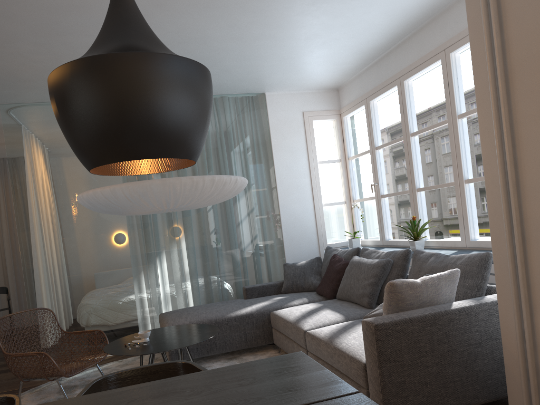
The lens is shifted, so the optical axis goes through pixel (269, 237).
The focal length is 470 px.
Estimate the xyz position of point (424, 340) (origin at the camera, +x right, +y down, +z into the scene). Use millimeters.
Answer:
(816, 542, 2458)

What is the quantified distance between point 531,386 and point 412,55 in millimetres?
3206

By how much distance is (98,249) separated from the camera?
200 inches

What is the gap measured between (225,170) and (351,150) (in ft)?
115

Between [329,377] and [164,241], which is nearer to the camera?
[329,377]

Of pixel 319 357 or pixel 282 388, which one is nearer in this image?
pixel 282 388

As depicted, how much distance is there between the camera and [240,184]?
3934mm

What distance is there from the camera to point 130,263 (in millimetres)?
5164

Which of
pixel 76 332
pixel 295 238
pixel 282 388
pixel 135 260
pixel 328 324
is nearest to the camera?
pixel 282 388

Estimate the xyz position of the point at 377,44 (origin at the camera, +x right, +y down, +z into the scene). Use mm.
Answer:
(1020, -1835, 4434)

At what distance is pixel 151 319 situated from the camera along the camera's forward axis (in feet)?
17.1

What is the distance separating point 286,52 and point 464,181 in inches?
78.6

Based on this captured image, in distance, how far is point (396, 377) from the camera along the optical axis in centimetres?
242

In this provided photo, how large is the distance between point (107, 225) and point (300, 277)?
2.18 m

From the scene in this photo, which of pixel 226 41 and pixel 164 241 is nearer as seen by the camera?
pixel 226 41

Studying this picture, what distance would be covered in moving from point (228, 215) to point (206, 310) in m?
1.28

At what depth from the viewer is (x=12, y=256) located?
755cm

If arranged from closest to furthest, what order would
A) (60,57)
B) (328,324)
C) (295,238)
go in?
1. (328,324)
2. (60,57)
3. (295,238)

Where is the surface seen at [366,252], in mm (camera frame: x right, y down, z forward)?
(910, 144, 4384)

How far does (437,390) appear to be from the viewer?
248 centimetres

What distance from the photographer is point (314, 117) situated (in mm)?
5748

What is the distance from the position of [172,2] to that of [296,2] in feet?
2.90

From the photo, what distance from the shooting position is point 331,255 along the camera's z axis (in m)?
5.07
